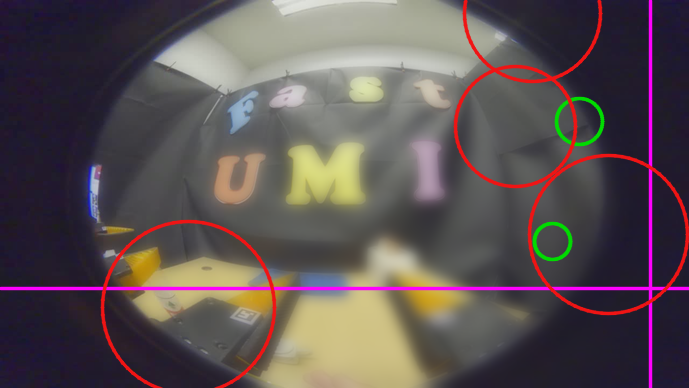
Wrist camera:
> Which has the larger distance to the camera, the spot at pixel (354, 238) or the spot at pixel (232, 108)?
The spot at pixel (232, 108)
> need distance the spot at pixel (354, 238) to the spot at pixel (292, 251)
289mm
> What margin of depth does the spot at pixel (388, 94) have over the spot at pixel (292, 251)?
117mm
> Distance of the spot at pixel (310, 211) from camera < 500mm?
No
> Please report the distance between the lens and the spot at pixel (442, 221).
690mm
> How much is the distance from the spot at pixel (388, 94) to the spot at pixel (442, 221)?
851mm
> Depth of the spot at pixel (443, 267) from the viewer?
673mm
